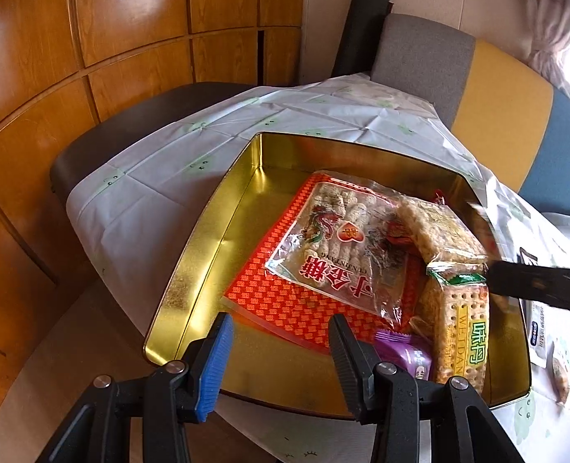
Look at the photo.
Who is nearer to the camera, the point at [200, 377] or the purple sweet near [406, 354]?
The point at [200, 377].
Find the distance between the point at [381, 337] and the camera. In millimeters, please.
141 mm.
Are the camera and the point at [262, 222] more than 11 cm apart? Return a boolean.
True
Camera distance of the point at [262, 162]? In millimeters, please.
318 mm.
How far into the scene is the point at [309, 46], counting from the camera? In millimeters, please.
1150 mm.
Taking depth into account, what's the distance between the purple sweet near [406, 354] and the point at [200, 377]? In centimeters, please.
12.6 cm.
